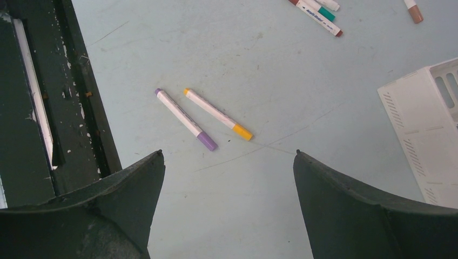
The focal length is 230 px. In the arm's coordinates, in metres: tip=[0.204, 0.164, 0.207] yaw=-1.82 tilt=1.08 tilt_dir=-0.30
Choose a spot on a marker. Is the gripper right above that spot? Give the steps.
Marker: at (180, 114)
Where the gripper would land: (215, 166)
Offset right in the picture ~ -0.052 m
Offset up in the picture ~ 0.074 m
Picture right, in the arm's axes = (cos(yaw), sin(yaw)) = (cos(-1.82), sin(-1.82)) = (-0.247, -0.969)
Picture up, in the arm's axes = (-sin(yaw), cos(yaw)) = (0.969, -0.247)
Move = offset right * picture right + offset up * picture up = -0.052 * (-0.247, -0.969) + 0.074 * (0.969, -0.247) = (0.085, 0.032) m
Target = tip + move = (0.204, 0.164) + (0.085, 0.032) = (0.289, 0.196) m
Length of the move = sqrt(0.085**2 + 0.032**2) = 0.091 m
Lined up (within 0.02 m)? 0.091 >= 0.02, so no
